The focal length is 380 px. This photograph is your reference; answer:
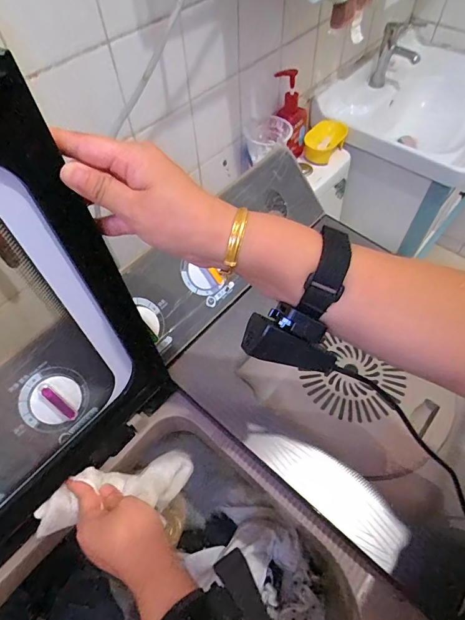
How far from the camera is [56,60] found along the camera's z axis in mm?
573

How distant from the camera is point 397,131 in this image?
137.3 centimetres

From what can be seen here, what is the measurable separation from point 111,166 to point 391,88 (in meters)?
1.426

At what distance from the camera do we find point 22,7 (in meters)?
0.502

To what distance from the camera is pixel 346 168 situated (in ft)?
3.884

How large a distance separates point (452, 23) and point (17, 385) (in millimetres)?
1759

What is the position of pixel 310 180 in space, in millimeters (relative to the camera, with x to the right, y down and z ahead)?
(235, -388, 1142)

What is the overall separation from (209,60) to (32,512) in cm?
86.4

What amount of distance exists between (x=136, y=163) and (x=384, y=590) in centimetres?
49.1

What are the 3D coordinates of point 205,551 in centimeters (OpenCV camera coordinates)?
(-4.7, 41.8, 65.8)

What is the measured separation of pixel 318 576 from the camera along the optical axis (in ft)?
2.119

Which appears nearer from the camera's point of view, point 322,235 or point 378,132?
point 322,235

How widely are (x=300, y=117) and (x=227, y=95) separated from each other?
280mm

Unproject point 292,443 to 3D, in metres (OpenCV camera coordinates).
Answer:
(0.073, 0.164, 0.469)

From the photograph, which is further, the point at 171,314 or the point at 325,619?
the point at 325,619

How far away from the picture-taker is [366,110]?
52.23 inches

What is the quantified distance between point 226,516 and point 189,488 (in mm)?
87

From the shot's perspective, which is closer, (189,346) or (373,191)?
(189,346)

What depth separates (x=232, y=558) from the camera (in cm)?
35.8

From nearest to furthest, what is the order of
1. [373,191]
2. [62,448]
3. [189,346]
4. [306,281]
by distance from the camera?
[306,281]
[62,448]
[189,346]
[373,191]

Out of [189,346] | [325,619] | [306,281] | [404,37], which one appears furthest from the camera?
[404,37]

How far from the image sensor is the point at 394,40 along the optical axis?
1.331 meters

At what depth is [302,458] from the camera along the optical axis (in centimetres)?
45.8
